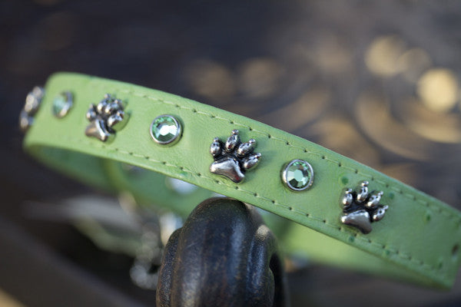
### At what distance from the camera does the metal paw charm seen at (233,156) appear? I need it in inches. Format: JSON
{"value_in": 5.8}

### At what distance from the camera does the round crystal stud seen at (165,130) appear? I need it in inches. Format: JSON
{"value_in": 6.1}

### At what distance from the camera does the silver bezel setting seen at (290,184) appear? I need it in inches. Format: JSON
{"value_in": 5.9}

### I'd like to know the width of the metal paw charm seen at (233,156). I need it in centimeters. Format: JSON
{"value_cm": 1.1}

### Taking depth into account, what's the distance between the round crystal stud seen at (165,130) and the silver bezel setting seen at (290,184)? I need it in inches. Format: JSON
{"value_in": 1.2}

